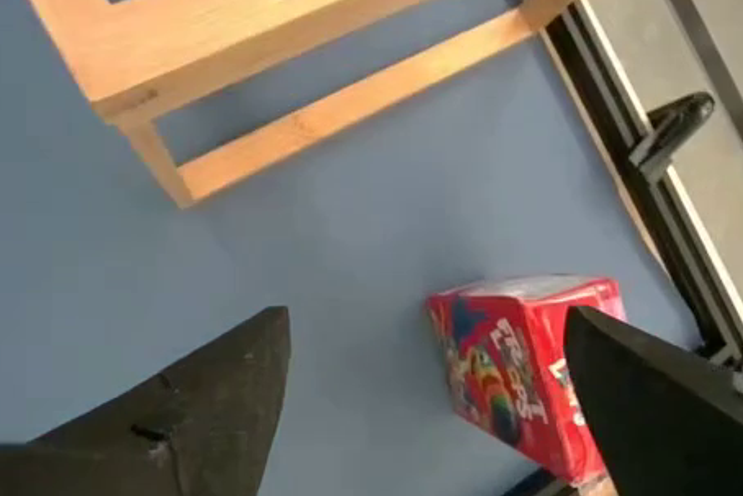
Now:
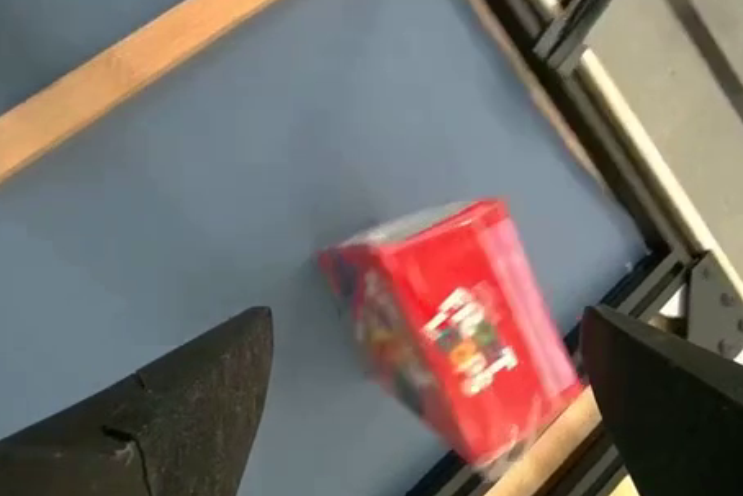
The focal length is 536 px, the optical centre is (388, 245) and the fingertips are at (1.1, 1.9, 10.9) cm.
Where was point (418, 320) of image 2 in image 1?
[544, 361]
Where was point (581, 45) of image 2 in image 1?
[668, 159]
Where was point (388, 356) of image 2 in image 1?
[491, 391]
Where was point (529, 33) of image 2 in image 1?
[626, 144]
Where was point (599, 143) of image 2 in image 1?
[673, 242]
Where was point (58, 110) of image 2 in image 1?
[253, 152]
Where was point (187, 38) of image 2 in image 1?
[356, 111]
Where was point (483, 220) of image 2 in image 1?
[601, 293]
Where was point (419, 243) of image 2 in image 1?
[553, 302]
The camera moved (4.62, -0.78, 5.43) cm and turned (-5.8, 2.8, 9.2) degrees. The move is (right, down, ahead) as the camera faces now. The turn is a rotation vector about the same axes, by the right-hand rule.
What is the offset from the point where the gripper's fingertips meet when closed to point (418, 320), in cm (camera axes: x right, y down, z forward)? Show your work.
Match in image 1: (544, 361)
Lens distortion: small
With the camera's turn undone = (544, 361) rotated by (5.8, -2.8, -9.2) degrees = (526, 281)
Shift in x = 526 - 418 = 108 px
Pixels from centre = 526 - 388 = 138 px
Depth = (focal length × move right - pixels from centre × move ahead) / shift = (536 × 4.62 - 138 × 5.43) / 108 = (2476.32 - 749.34) / 108 = 1726.98 / 108 = 16.0 cm
Right of the camera = (x - centre x) × depth / focal length = (418 - 388) × 16.0 / 536 = 0.9 cm
Down from the camera = (y - centre y) × depth / focal length = (320 - 245) × 16.0 / 536 = 2.2 cm
From the fingertips = (right, down, depth) - fingertips = (0.9, 2.2, 16.0) - (1.1, 1.9, 10.9) = (-0.2, 0.3, 5.1) cm
Would closing now pinch that exact spot? no
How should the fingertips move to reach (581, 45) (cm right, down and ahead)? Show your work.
Match in image 1: (668, 159)
Lens distortion: small
With the camera's turn undone = (668, 159) rotated by (5.8, -2.8, -9.2) degrees = (621, 63)
Shift in x = 621 - 581 = 40 px
Pixels from centre = 621 - 388 = 233 px
Depth = (focal length × move right - pixels from centre × move ahead) / shift = (536 × 4.62 - 233 × 5.43) / 40 = (2476.32 - 1265.19) / 40 = 1211.13 / 40 = 30.3 cm
Right of the camera ≈ 11.0 cm
Down from the camera ≈ -11.4 cm
From the fingertips = (right, down, depth) - fingertips = (11.0, -11.4, 30.3) - (1.1, 1.9, 10.9) = (9.9, -13.3, 19.4) cm
Would closing now pinch that exact spot? no
